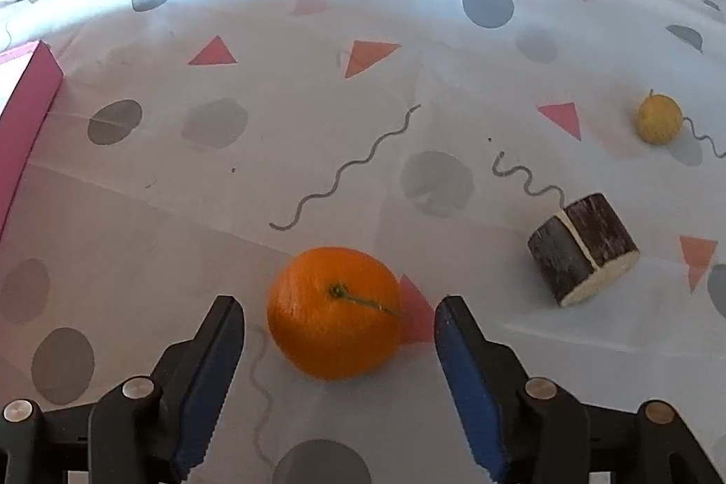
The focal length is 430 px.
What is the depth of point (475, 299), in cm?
14.1
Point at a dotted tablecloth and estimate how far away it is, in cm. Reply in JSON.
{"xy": [277, 67], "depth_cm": 21.1}
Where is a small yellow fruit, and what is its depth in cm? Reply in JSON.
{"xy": [660, 118], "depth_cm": 16.5}
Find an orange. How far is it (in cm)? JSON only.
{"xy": [334, 312], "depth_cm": 10.9}
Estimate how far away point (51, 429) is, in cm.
5.8
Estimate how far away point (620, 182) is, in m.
0.165
